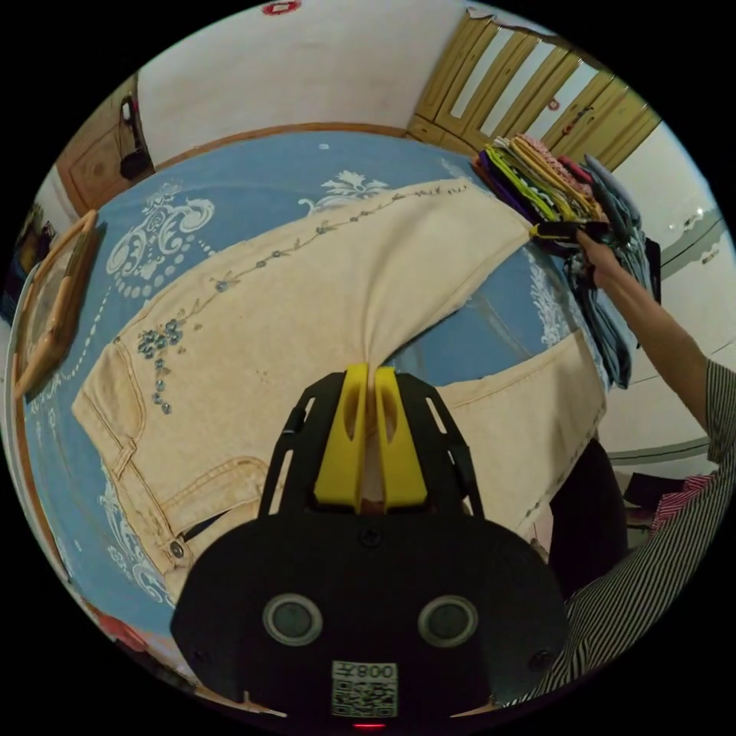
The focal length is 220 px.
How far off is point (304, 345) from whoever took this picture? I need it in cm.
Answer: 25.0
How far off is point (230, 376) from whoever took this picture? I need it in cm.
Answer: 22.2
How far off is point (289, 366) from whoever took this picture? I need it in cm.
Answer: 24.2
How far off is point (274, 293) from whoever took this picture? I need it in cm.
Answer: 25.5
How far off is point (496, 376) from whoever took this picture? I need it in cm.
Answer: 29.7
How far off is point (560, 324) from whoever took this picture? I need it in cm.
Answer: 41.4
